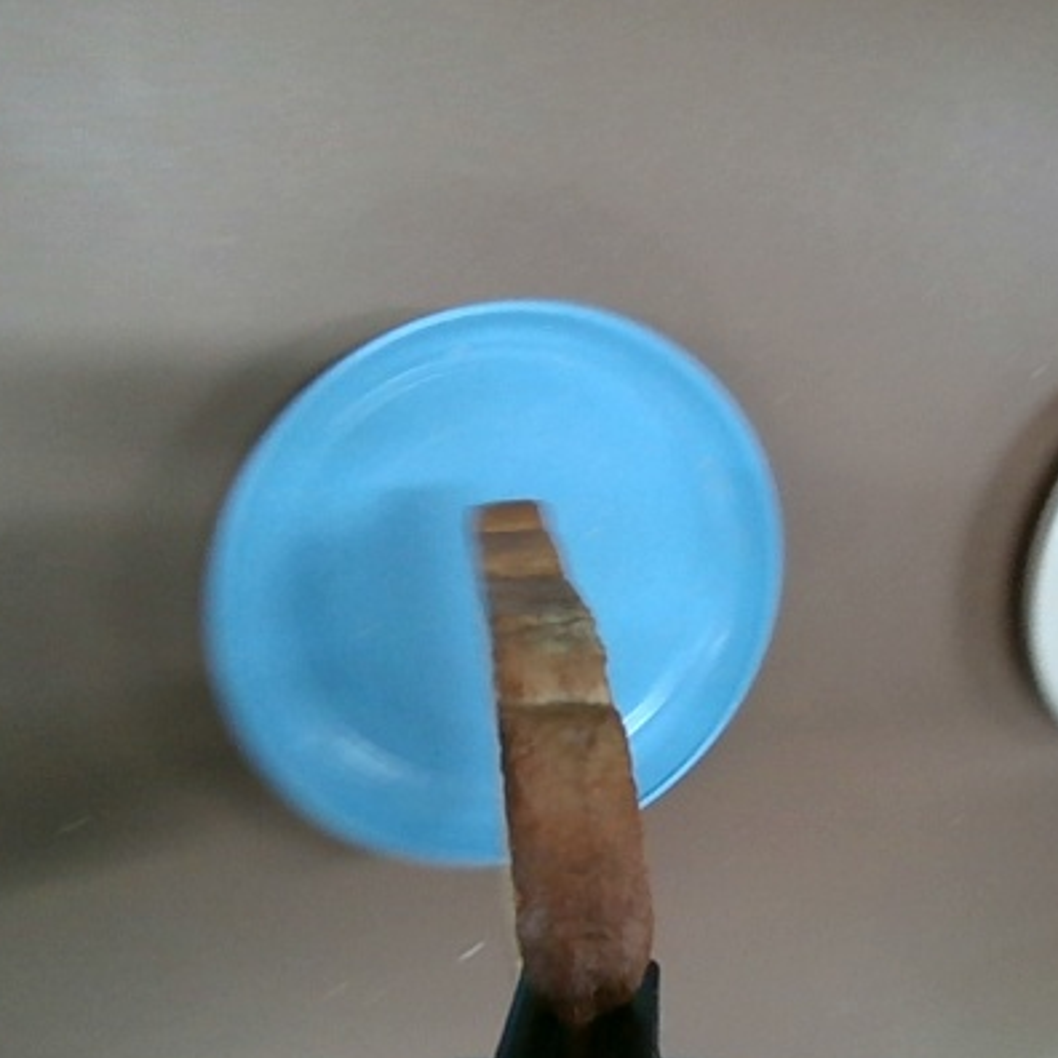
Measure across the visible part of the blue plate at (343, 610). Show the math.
Real span: about 20.2 cm
Edge pixels: (218, 690), (764, 465)
Apparent span = sqrt((764 - 218)^2 + (690 - 465)^2) = 591 px
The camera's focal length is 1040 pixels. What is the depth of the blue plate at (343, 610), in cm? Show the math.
Distance = focal length * real span / apparent span = 1040 * 20.2 / 591 = 35.5 cm
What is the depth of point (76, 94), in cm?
27.6
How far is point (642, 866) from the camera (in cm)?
14.7
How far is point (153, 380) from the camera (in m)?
0.307
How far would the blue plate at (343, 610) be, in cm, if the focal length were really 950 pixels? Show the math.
Distance = focal length * real span / apparent span = 950 * 20.2 / 591 = 32.5 cm
